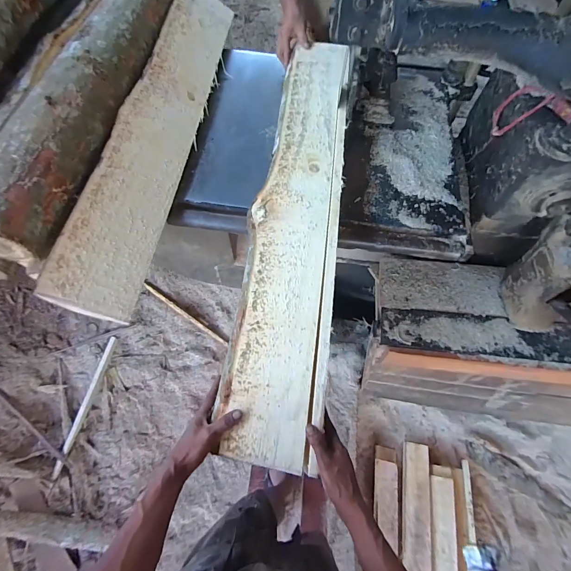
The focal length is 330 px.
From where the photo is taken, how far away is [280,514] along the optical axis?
101.0cm

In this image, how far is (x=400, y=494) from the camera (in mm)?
1356

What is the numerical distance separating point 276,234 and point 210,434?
402 mm

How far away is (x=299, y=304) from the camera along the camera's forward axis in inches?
25.34

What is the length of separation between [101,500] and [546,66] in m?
1.605

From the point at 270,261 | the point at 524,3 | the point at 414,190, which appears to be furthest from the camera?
the point at 524,3

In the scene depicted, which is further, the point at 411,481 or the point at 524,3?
the point at 411,481

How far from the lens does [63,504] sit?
3.598ft

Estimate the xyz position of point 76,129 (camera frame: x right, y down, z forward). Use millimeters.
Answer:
(-469, -351, 741)

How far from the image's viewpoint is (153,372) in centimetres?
128.6

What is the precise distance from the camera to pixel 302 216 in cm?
73.0

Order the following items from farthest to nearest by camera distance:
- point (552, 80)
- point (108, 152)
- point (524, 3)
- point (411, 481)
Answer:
point (411, 481), point (524, 3), point (108, 152), point (552, 80)

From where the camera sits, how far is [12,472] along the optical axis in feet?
3.451

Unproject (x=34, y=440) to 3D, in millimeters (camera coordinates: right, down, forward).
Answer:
(-839, 519, 1113)

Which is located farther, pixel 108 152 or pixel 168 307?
pixel 168 307

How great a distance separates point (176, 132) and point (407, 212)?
644 mm

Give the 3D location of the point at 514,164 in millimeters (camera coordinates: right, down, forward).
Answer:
(567, -301, 811)

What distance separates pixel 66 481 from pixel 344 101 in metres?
1.474

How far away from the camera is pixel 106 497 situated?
115.1cm

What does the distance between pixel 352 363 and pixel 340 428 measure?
26.7 cm

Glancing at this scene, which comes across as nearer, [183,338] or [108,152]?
[108,152]

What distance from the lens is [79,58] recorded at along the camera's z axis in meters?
0.776

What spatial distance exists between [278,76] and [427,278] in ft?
2.621
